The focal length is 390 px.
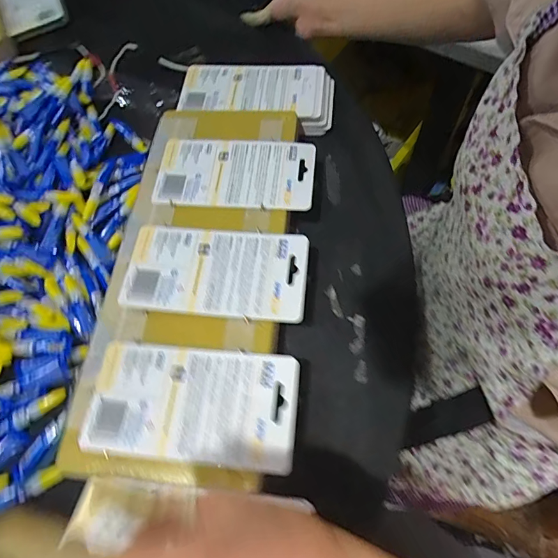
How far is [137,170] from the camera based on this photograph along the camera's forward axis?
477 mm

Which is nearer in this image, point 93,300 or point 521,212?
point 521,212

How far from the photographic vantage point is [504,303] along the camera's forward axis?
0.23 meters

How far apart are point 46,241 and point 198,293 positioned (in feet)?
0.66

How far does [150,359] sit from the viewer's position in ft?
1.12

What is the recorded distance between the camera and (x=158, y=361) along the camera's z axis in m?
0.34

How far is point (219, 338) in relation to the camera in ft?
1.13

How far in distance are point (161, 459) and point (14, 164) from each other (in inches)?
15.64

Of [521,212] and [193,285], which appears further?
[193,285]

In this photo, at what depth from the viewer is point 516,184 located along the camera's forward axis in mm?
212

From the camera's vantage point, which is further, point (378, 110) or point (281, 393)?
point (378, 110)

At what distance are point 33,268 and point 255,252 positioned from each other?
24.6cm

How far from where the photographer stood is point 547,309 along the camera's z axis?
0.654ft

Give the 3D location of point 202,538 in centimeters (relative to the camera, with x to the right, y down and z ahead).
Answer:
(-3.0, 10.3, 15.5)

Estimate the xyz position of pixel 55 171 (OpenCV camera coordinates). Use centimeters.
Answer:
(-27.4, -13.2, 48.0)

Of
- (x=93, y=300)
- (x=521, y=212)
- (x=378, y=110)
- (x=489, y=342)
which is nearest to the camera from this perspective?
(x=521, y=212)

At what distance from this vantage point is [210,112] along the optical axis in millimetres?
481

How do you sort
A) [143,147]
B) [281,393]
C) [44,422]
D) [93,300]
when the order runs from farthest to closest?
[143,147] → [93,300] → [44,422] → [281,393]

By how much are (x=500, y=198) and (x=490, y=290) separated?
0.180 ft

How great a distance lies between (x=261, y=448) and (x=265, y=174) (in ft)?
0.89

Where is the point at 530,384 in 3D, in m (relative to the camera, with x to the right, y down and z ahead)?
(0.148, 0.062, 0.229)

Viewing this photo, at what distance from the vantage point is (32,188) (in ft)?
1.55

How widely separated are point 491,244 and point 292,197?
218 millimetres
